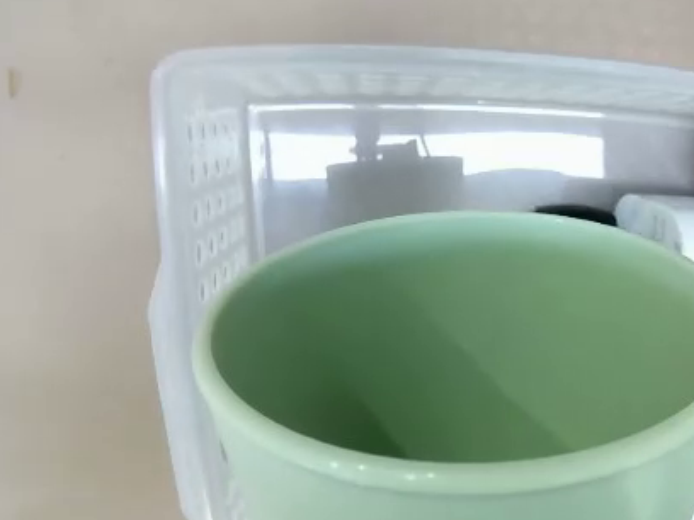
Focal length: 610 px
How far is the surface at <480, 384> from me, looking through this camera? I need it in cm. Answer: It's roughly 13.3 cm from the lens.
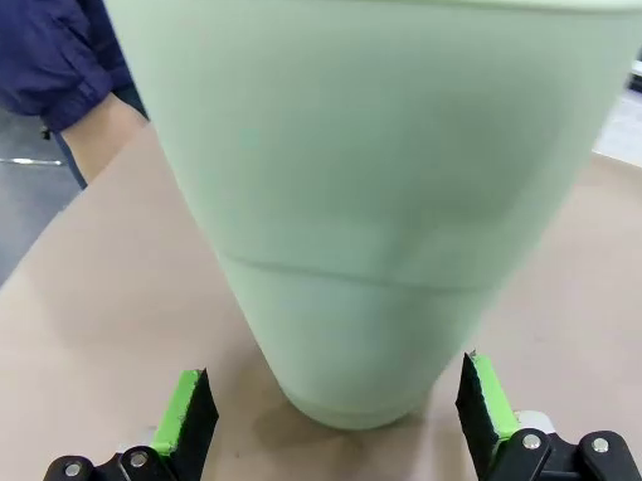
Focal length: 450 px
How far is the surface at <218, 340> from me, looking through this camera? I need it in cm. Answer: It's roughly 18.1 cm from the lens.
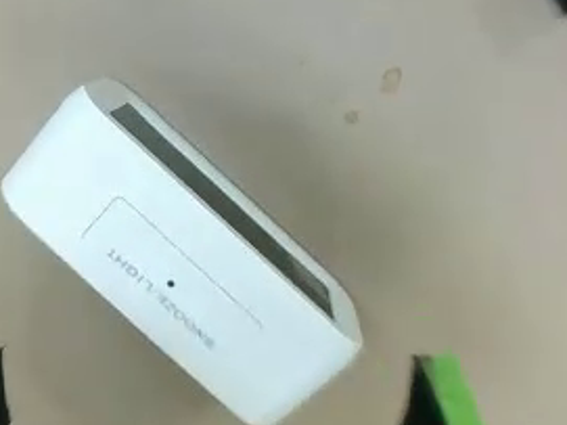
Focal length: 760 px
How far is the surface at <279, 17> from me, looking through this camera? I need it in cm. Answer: It's roughly 29.3 cm from the lens.
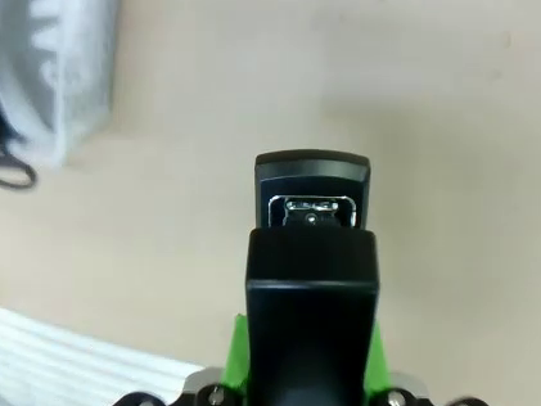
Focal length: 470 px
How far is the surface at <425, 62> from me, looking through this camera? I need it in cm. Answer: It's roughly 24.6 cm from the lens.
